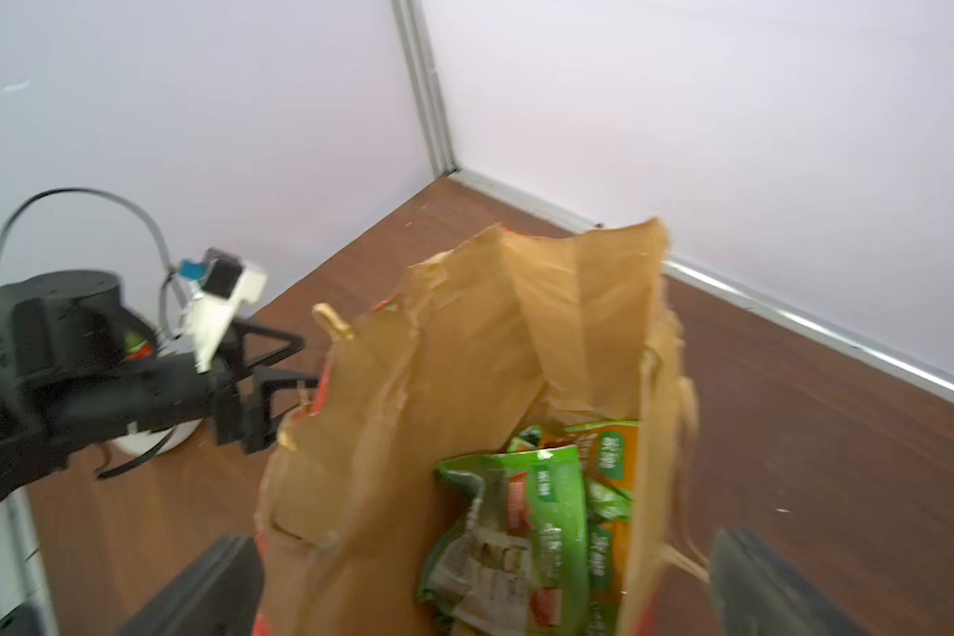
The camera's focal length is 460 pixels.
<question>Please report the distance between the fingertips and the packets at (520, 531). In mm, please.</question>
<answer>329 millimetres</answer>
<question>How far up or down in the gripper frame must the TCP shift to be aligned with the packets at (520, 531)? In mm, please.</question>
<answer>261 millimetres down</answer>
